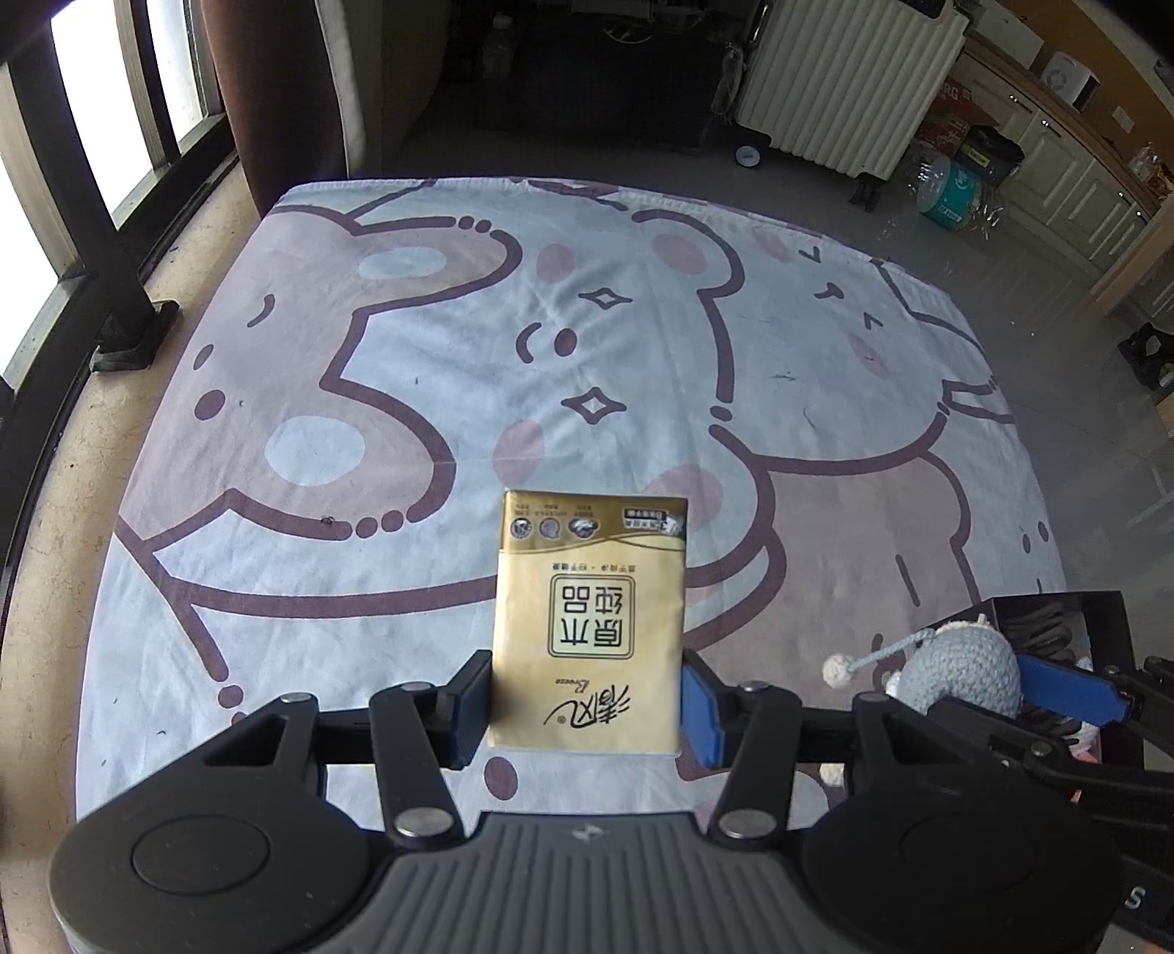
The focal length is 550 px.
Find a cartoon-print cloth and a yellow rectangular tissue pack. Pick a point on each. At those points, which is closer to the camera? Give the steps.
Cartoon-print cloth: at (405, 352), depth ≈ 32.1 cm
Yellow rectangular tissue pack: at (588, 621), depth ≈ 14.4 cm
Compare the depths: 14.4 < 32.1
Closer to the camera: yellow rectangular tissue pack
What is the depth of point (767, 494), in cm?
31.6
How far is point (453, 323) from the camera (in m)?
0.34
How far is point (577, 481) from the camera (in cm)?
29.8
